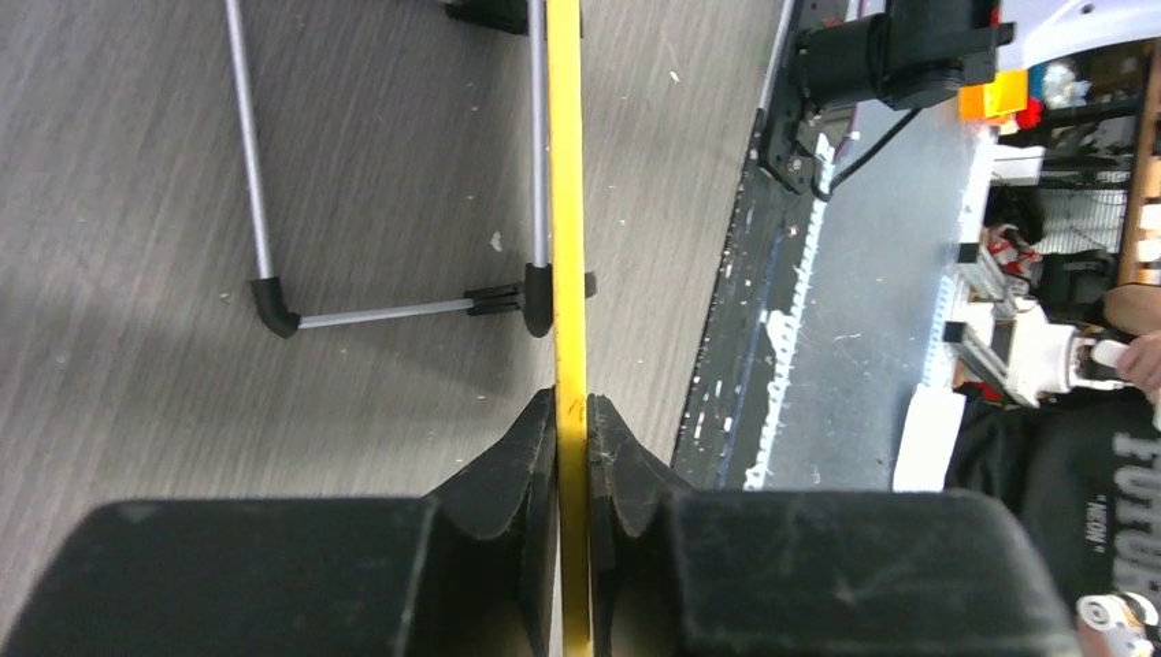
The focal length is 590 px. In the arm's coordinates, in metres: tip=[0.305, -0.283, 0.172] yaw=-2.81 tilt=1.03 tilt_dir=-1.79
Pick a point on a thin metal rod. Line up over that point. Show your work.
Thin metal rod: at (248, 137)
Where the gripper would land: (349, 358)
Gap right in the image ≈ -0.041 m
Gap up in the image ≈ 0.091 m
Image right, in the arm's axes = (cos(yaw), sin(yaw)) = (cos(-2.81), sin(-2.81)) = (-0.946, -0.326)
Image up, in the arm's axes = (-sin(yaw), cos(yaw)) = (0.326, -0.946)
Move = gap right × image right + gap up × image up = -0.041 × (-0.946, -0.326) + 0.091 × (0.326, -0.946) = (0.068, -0.073) m
Target = tip + move = (0.305, -0.283) + (0.068, -0.073) = (0.373, -0.356) m
Distance to move = √(0.068² + (-0.073)²) = 0.100 m
Already lined up (within 0.02 m)? 0.100 ≥ 0.02, so no
